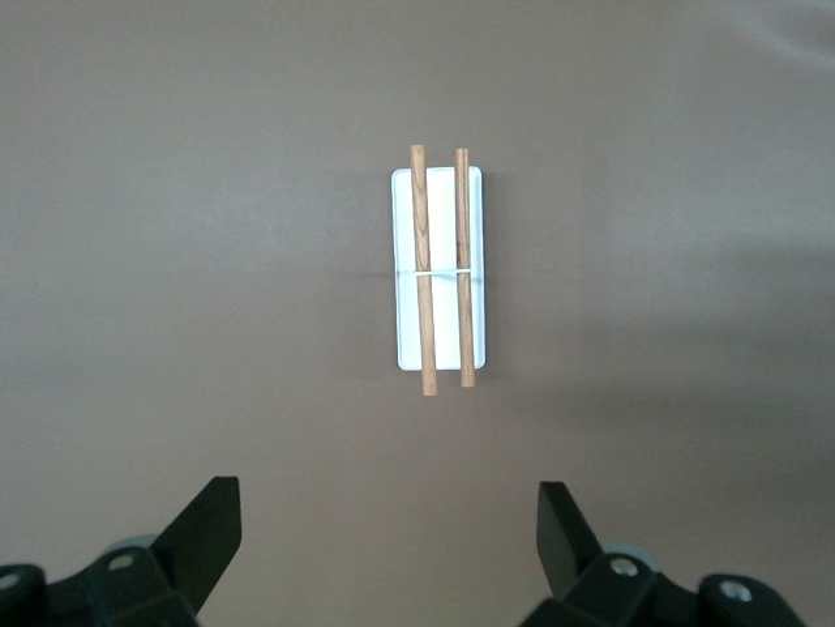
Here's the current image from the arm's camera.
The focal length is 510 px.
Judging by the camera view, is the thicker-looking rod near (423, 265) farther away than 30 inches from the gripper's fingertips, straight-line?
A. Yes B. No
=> B
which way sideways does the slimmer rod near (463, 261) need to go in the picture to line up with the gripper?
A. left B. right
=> A
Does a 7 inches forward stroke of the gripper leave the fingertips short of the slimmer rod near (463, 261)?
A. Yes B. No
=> A
